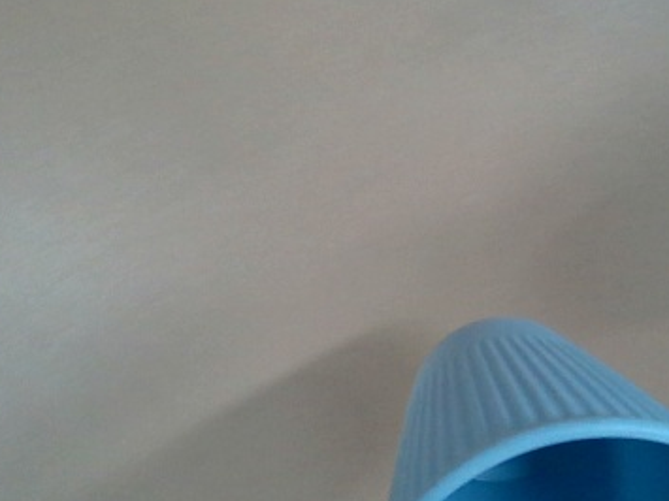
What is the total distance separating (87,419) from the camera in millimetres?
321

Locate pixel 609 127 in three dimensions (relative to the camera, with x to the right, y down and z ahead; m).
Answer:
(0.115, -0.052, 0.297)

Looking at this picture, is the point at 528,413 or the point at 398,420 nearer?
the point at 528,413

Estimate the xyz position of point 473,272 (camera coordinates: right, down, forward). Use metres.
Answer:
(0.059, 0.009, 0.307)

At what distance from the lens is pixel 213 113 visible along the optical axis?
0.988 ft

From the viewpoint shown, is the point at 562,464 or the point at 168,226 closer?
the point at 562,464

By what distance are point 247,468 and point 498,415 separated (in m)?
0.216

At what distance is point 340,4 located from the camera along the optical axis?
0.963 ft

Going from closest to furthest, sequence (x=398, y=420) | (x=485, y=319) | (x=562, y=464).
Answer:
(x=562, y=464) < (x=485, y=319) < (x=398, y=420)

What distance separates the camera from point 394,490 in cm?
14.3

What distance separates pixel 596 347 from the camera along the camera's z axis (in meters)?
0.310

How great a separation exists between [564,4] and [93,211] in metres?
0.206

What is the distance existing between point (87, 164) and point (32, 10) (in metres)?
0.059

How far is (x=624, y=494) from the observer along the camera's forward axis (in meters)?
0.185

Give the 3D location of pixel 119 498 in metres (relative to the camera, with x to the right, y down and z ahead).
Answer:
(-0.093, 0.109, 0.326)

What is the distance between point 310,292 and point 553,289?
0.342 feet

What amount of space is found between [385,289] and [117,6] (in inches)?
5.91

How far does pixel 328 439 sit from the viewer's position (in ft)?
1.050

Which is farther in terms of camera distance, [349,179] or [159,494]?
[159,494]

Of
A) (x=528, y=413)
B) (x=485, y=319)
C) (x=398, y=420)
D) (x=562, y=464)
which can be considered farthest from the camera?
(x=398, y=420)

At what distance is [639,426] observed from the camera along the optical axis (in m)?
0.112

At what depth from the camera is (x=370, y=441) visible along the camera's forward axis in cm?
31.9

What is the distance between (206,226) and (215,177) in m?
0.020
